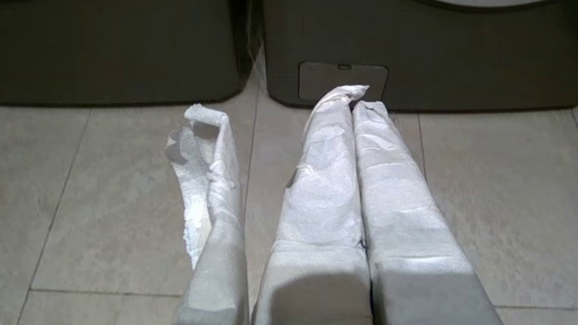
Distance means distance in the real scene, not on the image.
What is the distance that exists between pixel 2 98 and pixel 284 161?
1.924ft

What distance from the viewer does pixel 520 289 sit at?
2.586 ft

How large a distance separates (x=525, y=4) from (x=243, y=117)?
1.816 ft

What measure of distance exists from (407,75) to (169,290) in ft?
1.850

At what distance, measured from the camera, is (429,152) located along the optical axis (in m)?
0.921

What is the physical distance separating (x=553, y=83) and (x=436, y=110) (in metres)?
0.226

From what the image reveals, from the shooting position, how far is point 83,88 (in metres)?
0.927

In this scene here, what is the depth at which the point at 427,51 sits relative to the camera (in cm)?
79.8

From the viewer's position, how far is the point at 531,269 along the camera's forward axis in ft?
2.640

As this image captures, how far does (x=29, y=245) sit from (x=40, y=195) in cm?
9.7

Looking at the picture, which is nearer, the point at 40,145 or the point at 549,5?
the point at 549,5

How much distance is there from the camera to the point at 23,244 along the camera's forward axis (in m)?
0.855

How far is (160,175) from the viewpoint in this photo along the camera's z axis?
0.913 meters

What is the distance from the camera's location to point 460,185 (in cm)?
88.5

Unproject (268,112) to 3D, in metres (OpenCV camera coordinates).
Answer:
(-0.046, -0.105, 0.973)

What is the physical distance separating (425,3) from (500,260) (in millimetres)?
457

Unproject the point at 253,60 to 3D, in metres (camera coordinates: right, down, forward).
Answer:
(-0.081, -0.223, 1.014)

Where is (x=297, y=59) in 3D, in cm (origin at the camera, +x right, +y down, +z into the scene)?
(1.3, -18.6, 83.4)

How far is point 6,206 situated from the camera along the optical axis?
0.894 metres
